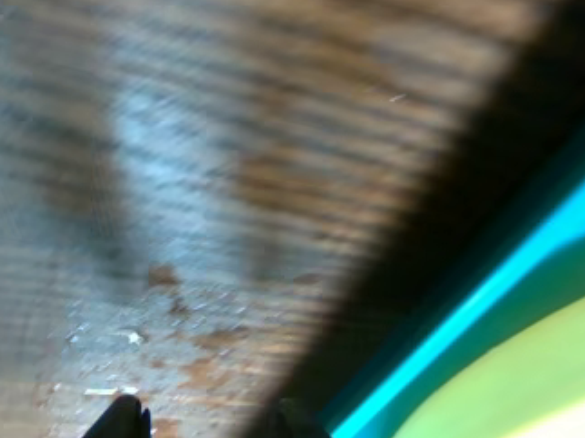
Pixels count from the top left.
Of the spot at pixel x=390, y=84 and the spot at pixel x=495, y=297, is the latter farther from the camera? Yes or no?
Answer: yes
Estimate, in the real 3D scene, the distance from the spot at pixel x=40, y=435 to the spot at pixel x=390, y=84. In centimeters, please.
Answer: Approximately 10.7 cm.
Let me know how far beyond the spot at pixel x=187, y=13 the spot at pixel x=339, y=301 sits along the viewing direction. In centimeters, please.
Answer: 4.4 cm farther.
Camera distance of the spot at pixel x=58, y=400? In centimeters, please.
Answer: About 11.5 cm.
